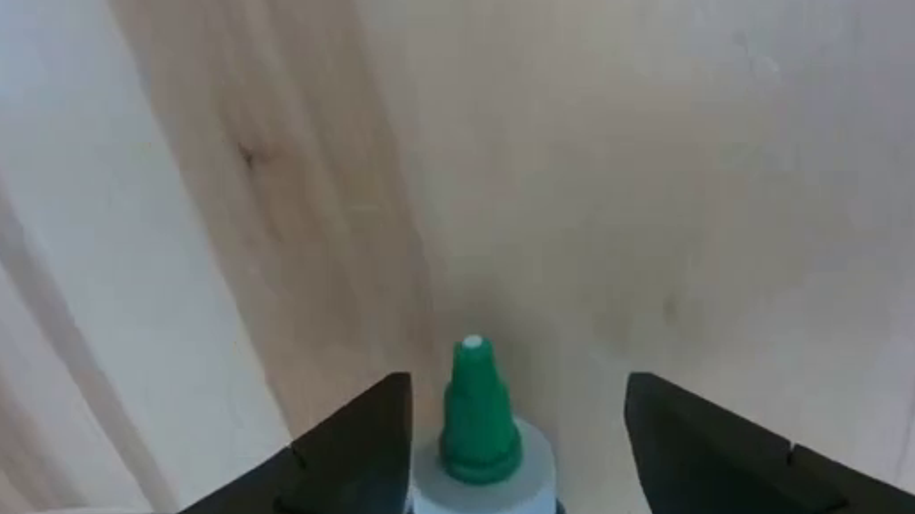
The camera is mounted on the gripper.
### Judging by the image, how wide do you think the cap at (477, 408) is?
0.5 inches.

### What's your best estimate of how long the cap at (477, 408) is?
1.0 inches.

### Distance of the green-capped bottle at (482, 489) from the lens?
3.8 inches.

